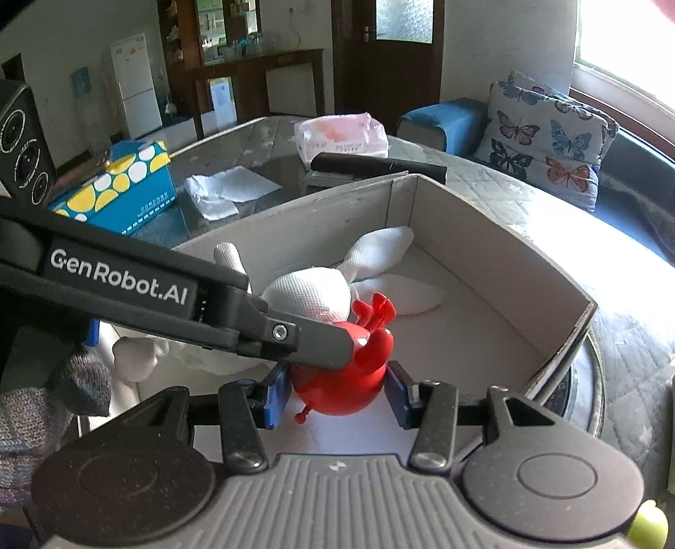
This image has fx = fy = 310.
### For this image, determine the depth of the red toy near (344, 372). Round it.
12 centimetres.

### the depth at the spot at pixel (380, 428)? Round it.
17 centimetres.

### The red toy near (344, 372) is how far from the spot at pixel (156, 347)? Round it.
12 centimetres.

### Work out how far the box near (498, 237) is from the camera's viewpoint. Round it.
20 centimetres.

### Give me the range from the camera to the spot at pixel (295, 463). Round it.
6 centimetres.

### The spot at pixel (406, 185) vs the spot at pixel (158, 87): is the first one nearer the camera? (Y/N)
Y.

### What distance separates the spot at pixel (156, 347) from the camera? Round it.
16 centimetres.

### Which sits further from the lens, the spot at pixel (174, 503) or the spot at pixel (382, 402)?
The spot at pixel (382, 402).

